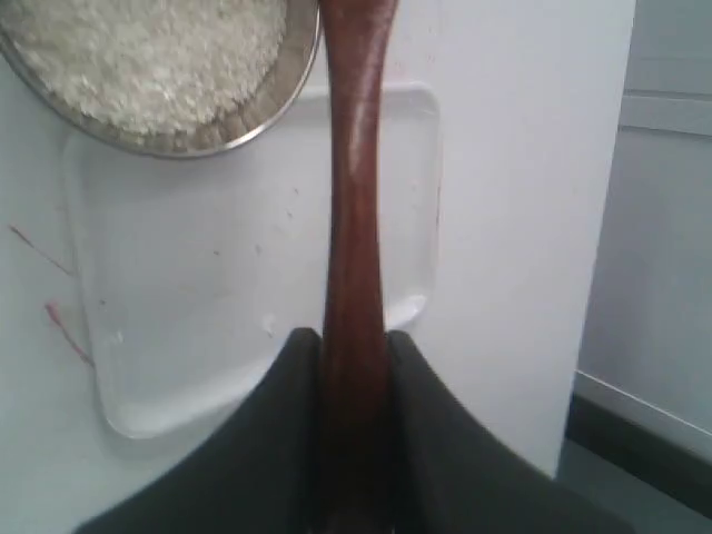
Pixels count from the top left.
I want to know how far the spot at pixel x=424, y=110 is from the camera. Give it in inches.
16.5 in
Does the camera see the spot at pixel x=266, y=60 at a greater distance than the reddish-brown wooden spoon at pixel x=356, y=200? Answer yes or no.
Yes
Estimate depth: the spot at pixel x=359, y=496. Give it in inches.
3.7 in
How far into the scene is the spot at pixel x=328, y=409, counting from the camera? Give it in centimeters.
9.4 cm
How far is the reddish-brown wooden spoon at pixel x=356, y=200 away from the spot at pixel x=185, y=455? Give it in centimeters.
30.6 cm
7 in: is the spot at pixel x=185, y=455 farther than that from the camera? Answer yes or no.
Yes
